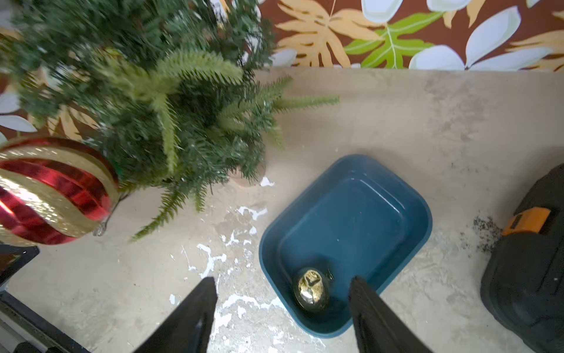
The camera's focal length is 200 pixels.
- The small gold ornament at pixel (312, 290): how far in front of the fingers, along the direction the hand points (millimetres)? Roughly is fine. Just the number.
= 125
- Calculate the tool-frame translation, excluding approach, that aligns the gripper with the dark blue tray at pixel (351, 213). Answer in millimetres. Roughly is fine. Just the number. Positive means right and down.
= 126, 131
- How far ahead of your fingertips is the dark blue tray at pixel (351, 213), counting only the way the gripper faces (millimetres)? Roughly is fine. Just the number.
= 233
